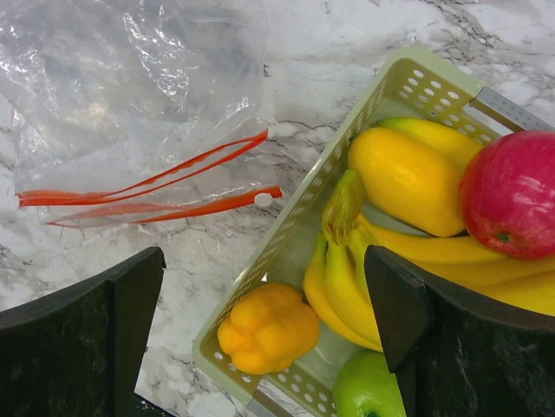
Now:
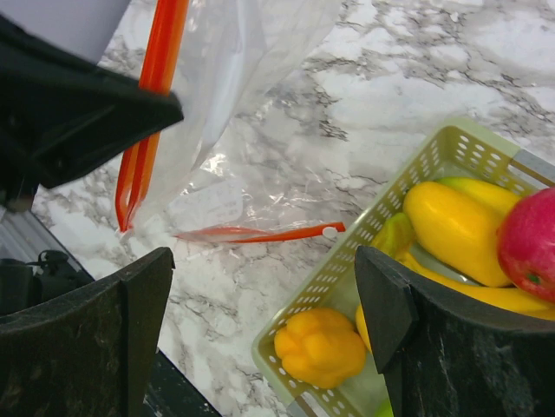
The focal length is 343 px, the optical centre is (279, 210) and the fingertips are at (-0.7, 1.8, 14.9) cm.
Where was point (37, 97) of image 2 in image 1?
out of view
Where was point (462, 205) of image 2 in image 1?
[418, 155]
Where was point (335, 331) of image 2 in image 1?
[286, 312]
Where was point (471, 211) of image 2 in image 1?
[428, 161]
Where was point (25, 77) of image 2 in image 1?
out of view
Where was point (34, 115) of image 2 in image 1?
out of view
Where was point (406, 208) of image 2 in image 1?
[353, 162]
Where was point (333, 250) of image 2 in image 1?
[278, 222]
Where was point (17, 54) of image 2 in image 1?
out of view
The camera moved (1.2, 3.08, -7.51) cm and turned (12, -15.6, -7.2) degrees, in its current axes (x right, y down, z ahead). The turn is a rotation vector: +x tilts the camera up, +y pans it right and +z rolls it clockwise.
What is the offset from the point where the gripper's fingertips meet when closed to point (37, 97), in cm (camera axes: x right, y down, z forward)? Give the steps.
In image 1: out of view, so can't triangulate
Depth: about 16.6 cm
Right of the camera: about -11.9 cm
Down from the camera: about -5.5 cm
From the fingertips = (right, down, depth) - fingertips = (-11.9, -5.5, 16.6) - (-0.7, 1.8, 14.9) = (-11.2, -7.3, 1.7) cm
Between the fingers? no
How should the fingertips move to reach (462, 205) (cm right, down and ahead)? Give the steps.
In image 1: (418, 155)
Lens distortion: small
Corrected for the turn = (418, 155) rotated by (-12, 15.6, 7.2) degrees = (545, 252)
Shift in x = 545 - 462 = 83 px
Pixels from centre = 545 - 279 = 266 px
Depth = (focal length * move right - pixels from centre * move ahead) / shift = (343 * 1.2 - 266 * (-7.51)) / 83 = (411.6 - (-1997.66)) / 83 = 2409.26 / 83 = 29.0 cm
Right of the camera: about 15.7 cm
Down from the camera: about -0.4 cm
From the fingertips = (right, down, depth) - fingertips = (15.7, -0.4, 29.0) - (-0.7, 1.8, 14.9) = (16.4, -2.2, 14.1) cm
Between the fingers? no
